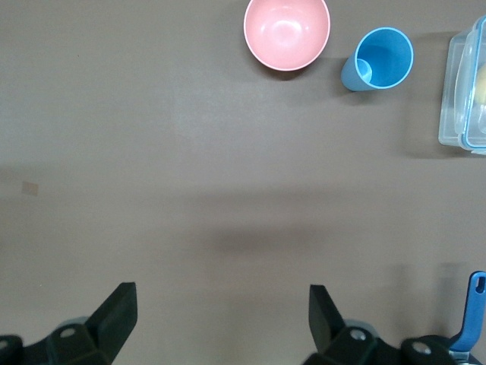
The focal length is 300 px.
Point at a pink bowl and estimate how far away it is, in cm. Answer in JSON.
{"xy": [286, 33], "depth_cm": 49.4}
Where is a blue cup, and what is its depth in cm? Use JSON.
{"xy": [380, 58], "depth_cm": 47.6}
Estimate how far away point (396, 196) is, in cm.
54.9
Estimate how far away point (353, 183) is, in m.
0.55
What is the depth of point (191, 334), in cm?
59.1
